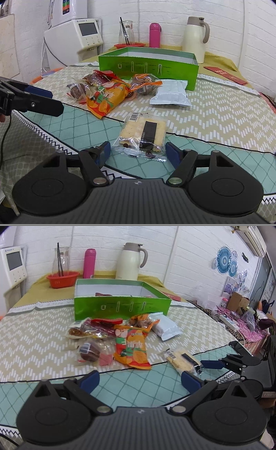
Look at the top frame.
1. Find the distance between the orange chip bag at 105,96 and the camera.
24.1 cm
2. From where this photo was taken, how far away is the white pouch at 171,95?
23.8 cm
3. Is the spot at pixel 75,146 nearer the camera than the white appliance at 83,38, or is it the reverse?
the spot at pixel 75,146
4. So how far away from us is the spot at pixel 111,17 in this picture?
71.1 cm
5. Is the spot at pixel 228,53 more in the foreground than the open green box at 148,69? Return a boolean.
false
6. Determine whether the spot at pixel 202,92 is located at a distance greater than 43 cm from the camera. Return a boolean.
false
